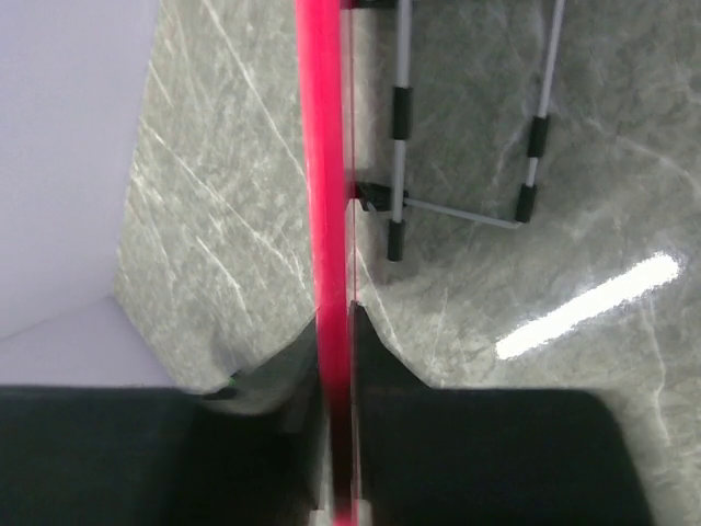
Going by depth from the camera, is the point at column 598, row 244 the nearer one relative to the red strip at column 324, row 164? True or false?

false

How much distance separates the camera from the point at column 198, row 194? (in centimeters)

57.4 centimeters

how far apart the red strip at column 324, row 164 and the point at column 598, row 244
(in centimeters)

27.5 centimeters

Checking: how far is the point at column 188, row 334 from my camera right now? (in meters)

0.783 meters

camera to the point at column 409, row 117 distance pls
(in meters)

0.338 meters

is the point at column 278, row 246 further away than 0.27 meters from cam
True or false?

true

